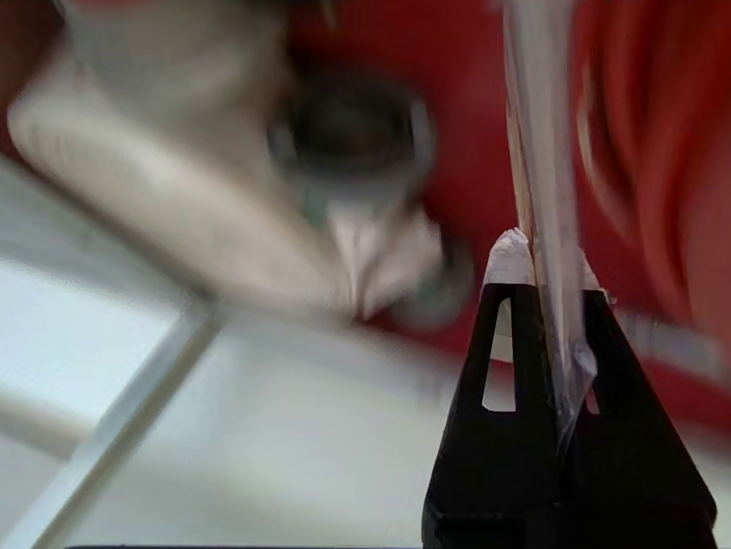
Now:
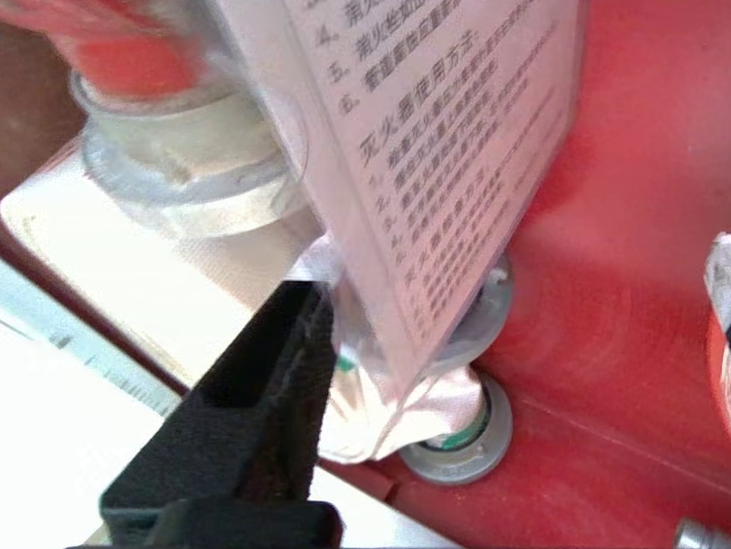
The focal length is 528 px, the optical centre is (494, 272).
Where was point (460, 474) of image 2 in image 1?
[441, 314]
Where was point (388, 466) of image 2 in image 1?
[382, 319]
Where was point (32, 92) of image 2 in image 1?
[6, 29]
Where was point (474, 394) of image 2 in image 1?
[440, 245]
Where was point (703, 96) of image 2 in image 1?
out of view
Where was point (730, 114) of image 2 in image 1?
out of view
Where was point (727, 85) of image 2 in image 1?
out of view
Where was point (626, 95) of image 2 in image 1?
out of view
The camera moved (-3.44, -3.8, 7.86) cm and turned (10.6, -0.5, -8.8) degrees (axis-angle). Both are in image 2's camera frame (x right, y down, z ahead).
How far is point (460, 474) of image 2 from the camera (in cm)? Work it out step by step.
Same point in image 1: (441, 314)
Lens distortion: small
Without the rotation = (441, 314) rotated by (-10.6, 0.5, 8.8) degrees = (430, 406)
Parallax in y = 406 − 474 = -68 px
Pixels from centre = 406 − 272 = 134 px
Depth = (focal length × move down − pixels from centre × move ahead) ÷ parallax = (528 × (-3.8) − 134 × 7.86) ÷ (-68) = (-2006.4 − 1053.24) ÷ (-68) = -3059.64 ÷ (-68) = 45.0 cm
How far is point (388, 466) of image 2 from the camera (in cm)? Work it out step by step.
Same point in image 1: (382, 319)
Lens distortion: small
Without the rotation = (382, 319) rotated by (-10.6, 0.5, 8.8) degrees = (370, 401)
Parallax in y = 401 − 466 = -65 px
Pixels from centre = 401 − 272 = 129 px
Depth = (focal length × move down − pixels from centre × move ahead) ÷ parallax = (528 × (-3.8) − 129 × 7.86) ÷ (-65) = (-2006.4 − 1013.94) ÷ (-65) = -3020.34 ÷ (-65) = 46.5 cm
